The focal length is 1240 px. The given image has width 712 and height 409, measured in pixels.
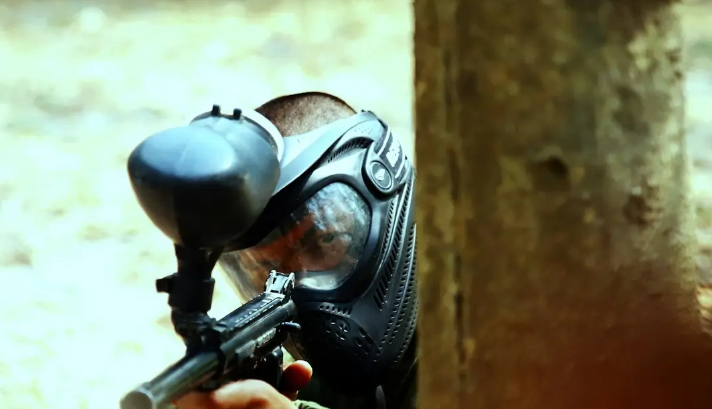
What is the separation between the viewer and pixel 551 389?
1482 mm

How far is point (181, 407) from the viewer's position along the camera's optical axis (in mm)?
1669

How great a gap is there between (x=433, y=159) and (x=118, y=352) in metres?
3.31

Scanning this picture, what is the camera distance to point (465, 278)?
150 centimetres

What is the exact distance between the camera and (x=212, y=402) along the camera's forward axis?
164 centimetres

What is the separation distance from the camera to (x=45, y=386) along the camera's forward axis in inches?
167

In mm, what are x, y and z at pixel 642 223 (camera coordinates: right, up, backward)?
(336, -23, -1478)

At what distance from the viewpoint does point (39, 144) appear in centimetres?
712

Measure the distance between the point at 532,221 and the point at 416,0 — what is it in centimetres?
30

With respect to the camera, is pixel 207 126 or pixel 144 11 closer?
pixel 207 126

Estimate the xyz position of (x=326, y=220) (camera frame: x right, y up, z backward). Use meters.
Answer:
(-0.05, -0.03, -2.09)

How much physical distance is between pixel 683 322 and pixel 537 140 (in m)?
0.32

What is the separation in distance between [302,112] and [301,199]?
1.11 feet

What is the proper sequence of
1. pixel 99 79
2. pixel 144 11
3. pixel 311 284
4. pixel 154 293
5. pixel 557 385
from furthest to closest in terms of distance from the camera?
pixel 144 11, pixel 99 79, pixel 154 293, pixel 311 284, pixel 557 385

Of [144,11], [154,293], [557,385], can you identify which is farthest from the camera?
[144,11]

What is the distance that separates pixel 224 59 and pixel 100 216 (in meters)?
3.66

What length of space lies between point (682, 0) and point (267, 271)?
91 cm

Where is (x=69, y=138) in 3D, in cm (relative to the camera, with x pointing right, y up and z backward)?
(-170, 40, -732)

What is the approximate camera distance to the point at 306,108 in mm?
2379

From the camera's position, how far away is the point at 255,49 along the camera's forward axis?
989 centimetres

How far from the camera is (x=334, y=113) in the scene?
2385 mm

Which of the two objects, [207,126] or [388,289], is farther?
[388,289]

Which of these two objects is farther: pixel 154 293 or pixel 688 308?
pixel 154 293
